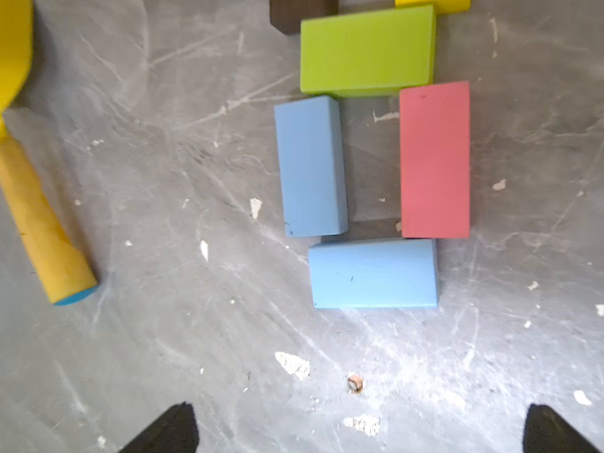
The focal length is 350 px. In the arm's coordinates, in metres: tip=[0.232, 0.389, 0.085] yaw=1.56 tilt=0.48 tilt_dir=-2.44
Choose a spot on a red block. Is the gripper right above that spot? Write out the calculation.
Red block: at (435, 112)
Going straight down, the gripper lands at: (405, 321)
Offset right in the picture ≈ 0.013 m
Offset up in the picture ≈ 0.089 m
Picture right, in the arm's axes = (cos(yaw), sin(yaw)) = (cos(1.56), sin(1.56)) = (0.011, 1.000)
Picture up, in the arm's axes = (-sin(yaw), cos(yaw)) = (-1.000, 0.011)
Move = offset right · picture right + offset up · picture up = 0.013 · (0.011, 1.000) + 0.089 · (-1.000, 0.011) = (-0.089, 0.014) m
Target = tip + move = (0.232, 0.389) + (-0.089, 0.014) = (0.143, 0.403) m
Distance to move = √((-0.089)² + 0.014²) = 0.090 m
Lined up (within 0.02 m)? 0.090 ≥ 0.02, so no
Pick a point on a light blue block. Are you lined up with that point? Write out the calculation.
Light blue block: at (370, 272)
Going straight down, the gripper lands at: (405, 321)
Offset right in the picture ≈ -0.013 m
Offset up in the picture ≈ 0.024 m
Picture right, in the arm's axes = (cos(yaw), sin(yaw)) = (cos(1.56), sin(1.56)) = (0.011, 1.000)
Picture up, in the arm's axes = (-sin(yaw), cos(yaw)) = (-1.000, 0.011)
Move = offset right · picture right + offset up · picture up = -0.013 · (0.011, 1.000) + 0.024 · (-1.000, 0.011) = (-0.024, -0.013) m
Target = tip + move = (0.232, 0.389) + (-0.024, -0.013) = (0.208, 0.376) m
Distance to move = √((-0.024)² + (-0.013)²) = 0.027 m
Lined up (within 0.02 m)? 0.027 ≥ 0.02, so no
